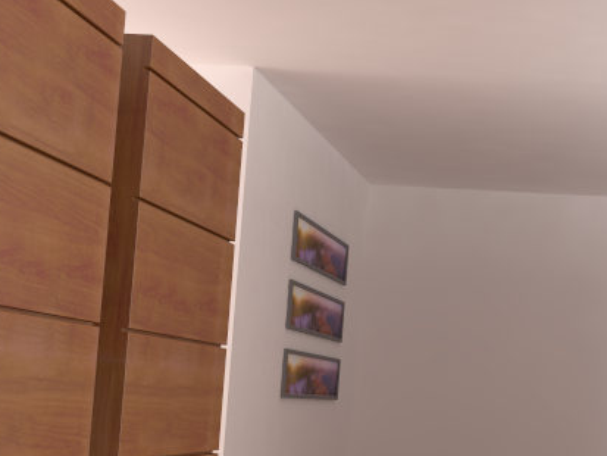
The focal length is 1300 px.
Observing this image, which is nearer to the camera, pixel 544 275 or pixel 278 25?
pixel 278 25

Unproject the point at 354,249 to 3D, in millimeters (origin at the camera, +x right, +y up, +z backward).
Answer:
(328, -136, -8304)

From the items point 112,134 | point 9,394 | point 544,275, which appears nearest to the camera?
point 9,394

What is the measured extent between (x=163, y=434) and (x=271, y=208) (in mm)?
2620

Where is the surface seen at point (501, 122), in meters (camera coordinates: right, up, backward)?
(0.99, 0.52, -6.47)

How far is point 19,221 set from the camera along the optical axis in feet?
9.09

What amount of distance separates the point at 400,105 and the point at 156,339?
2955 millimetres

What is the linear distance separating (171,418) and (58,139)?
43.6 inches

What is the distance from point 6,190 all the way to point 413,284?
602cm

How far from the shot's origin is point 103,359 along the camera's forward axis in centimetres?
341

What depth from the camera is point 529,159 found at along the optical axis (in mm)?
7352

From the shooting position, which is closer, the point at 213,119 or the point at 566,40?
the point at 213,119

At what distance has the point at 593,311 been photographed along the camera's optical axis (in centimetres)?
828

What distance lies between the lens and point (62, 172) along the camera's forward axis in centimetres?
297

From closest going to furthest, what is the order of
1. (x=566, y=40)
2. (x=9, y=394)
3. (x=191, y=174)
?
(x=9, y=394) < (x=191, y=174) < (x=566, y=40)

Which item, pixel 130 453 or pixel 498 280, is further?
pixel 498 280

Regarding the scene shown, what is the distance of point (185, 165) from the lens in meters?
3.80

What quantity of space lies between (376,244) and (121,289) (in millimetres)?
5312

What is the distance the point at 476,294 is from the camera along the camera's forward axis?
8.46 meters

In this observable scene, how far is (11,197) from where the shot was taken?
8.95ft

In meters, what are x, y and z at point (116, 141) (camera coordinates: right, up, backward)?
(-0.48, 0.22, -3.48)

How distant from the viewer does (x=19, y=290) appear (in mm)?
2780

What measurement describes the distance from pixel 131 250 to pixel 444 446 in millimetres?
5297
